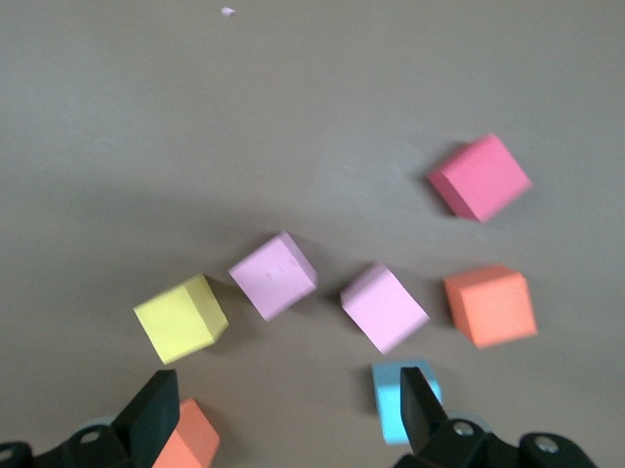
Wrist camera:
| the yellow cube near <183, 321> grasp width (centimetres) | 8 |
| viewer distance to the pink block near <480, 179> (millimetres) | 356 |
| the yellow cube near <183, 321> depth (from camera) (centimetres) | 38 |
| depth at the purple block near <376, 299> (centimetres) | 37 |
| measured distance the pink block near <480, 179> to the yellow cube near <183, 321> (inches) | 13 |
